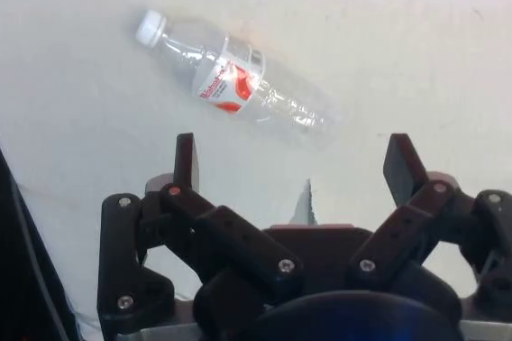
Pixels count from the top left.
The object referred to as the red-and-white label at column 235, row 77 is roughly 6.5 cm long.
The white cap at column 150, row 27 sits 55.3 cm from the camera.
The red-and-white label at column 235, row 77 is approximately 4.5 cm in width.
The Euclidean distance from the white cap at column 150, row 27 to the red-and-white label at column 235, row 77 measures 10.5 cm.
The red-and-white label at column 235, row 77 appears at a camera distance of 52.5 cm.
